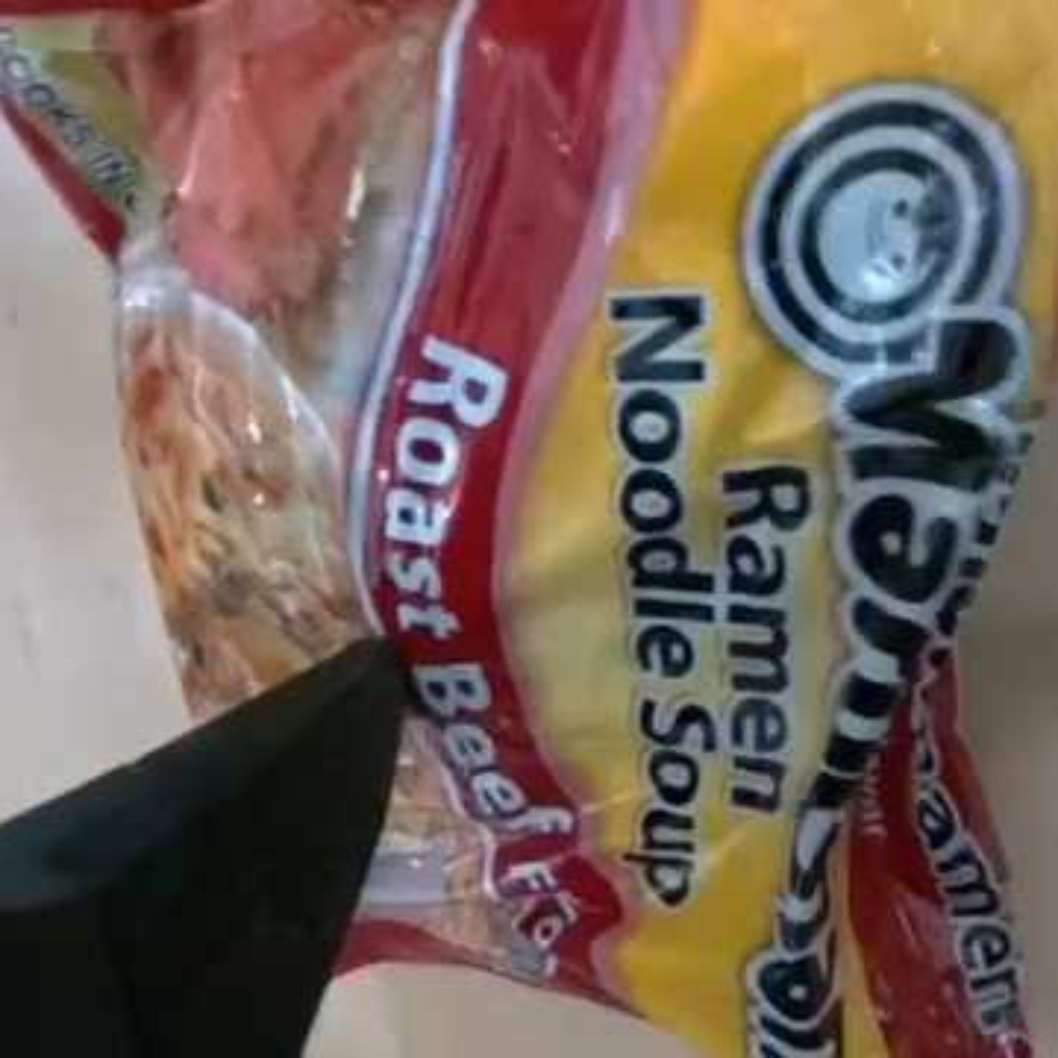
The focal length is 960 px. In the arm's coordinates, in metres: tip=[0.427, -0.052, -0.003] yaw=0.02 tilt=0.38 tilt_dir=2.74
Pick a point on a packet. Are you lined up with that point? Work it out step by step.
Packet: pixel (683, 415)
Going straight down, the gripper lands at: (744, 695)
Offset right in the picture ≈ 0.000 m
Offset up in the picture ≈ 0.034 m
Picture right, in the arm's axes = (cos(yaw), sin(yaw)) = (cos(0.02), sin(0.02)) = (1.000, 0.020)
Picture up, in the arm's axes = (-sin(yaw), cos(yaw)) = (-0.020, 1.000)
Move = offset right × picture right + offset up × picture up = 0.000 × (1.000, 0.020) + 0.034 × (-0.020, 1.000) = (-0.001, 0.034) m
Goal = tip + move = (0.427, -0.052) + (-0.001, 0.034) = (0.426, -0.018) m
Distance to move = √((-0.001)² + 0.034²) = 0.034 m
Lined up (within 0.02 m)? 0.034 ≥ 0.02, so no
